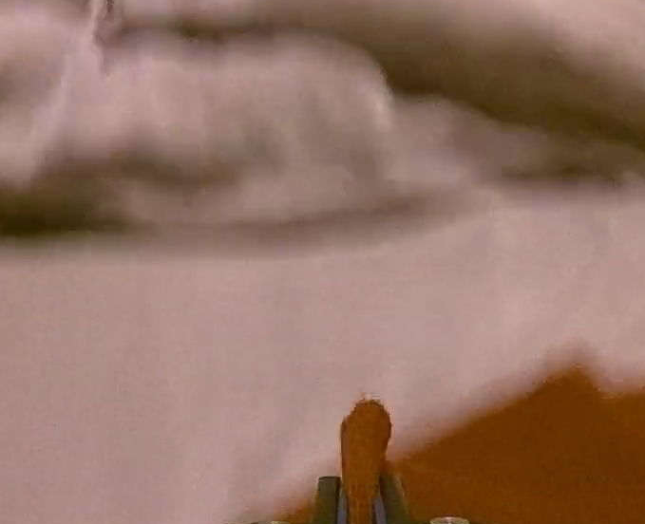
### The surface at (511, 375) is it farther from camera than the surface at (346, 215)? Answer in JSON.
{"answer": false}

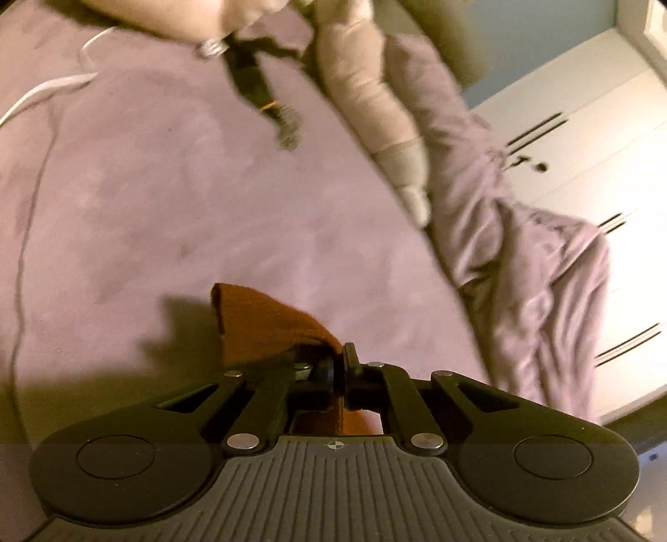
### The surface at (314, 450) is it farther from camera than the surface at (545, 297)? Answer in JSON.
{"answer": false}

